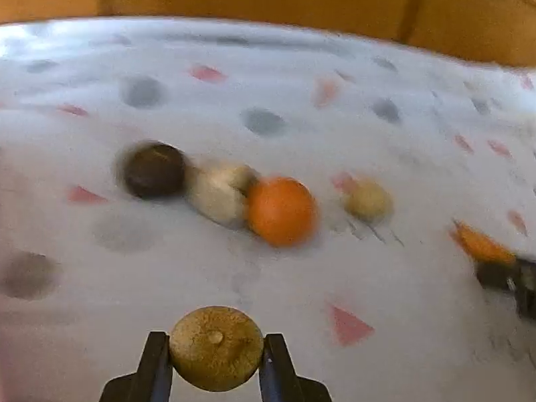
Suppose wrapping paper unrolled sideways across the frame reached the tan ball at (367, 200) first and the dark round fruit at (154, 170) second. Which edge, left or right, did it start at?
Right.
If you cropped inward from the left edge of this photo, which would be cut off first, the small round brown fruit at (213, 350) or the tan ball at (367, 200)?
The small round brown fruit.
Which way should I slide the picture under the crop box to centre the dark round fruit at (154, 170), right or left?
Right.
